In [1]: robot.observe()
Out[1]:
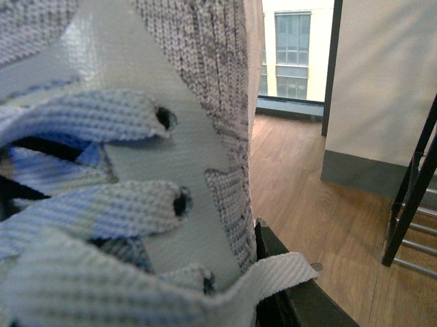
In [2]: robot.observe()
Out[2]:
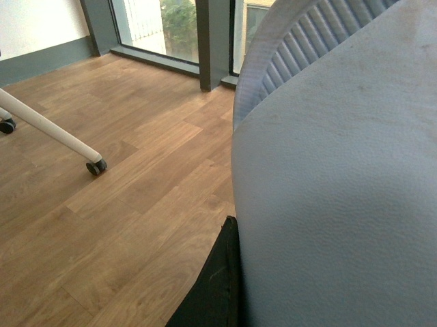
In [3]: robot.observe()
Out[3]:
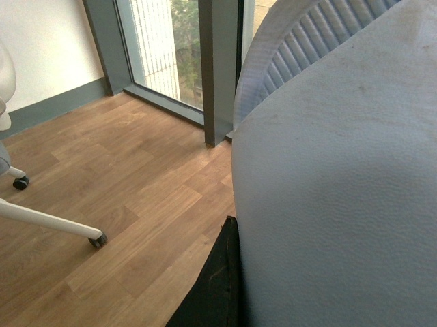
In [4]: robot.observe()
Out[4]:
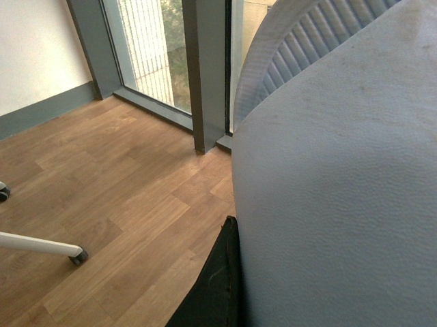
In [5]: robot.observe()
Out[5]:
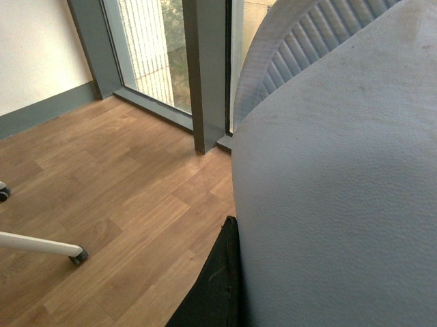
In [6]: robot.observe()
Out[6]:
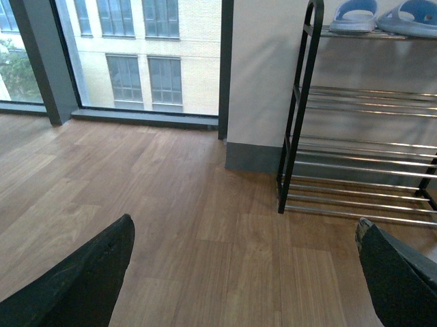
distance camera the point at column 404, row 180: 967 mm
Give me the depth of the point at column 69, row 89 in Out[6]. 1429 mm
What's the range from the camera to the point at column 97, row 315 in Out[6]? 75 mm
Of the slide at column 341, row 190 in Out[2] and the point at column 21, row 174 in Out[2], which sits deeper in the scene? the point at column 21, row 174 in Out[2]
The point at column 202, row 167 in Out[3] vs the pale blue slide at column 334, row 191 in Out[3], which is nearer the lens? the pale blue slide at column 334, row 191 in Out[3]
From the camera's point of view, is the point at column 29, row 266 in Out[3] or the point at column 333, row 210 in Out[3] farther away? the point at column 29, row 266 in Out[3]
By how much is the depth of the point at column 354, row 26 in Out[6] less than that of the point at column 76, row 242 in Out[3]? 240 mm
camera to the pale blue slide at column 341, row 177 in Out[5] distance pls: 64 mm
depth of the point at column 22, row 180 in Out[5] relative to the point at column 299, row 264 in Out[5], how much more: 1020 mm
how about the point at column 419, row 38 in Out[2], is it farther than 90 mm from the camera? no
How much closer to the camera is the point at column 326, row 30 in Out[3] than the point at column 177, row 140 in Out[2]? 916 mm
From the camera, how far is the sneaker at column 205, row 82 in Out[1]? 66 mm
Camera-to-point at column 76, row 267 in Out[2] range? 628 mm
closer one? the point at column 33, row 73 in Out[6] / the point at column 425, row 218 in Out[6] the point at column 425, row 218 in Out[6]
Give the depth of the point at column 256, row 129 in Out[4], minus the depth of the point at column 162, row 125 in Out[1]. 23 mm
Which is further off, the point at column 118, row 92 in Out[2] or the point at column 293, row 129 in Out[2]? the point at column 118, row 92 in Out[2]
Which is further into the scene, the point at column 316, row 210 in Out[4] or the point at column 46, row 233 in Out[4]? the point at column 46, row 233 in Out[4]
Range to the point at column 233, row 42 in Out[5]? 928 mm
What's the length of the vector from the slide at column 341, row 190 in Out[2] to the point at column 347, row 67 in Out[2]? 33 mm
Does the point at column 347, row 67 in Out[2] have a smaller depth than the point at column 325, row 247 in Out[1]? yes
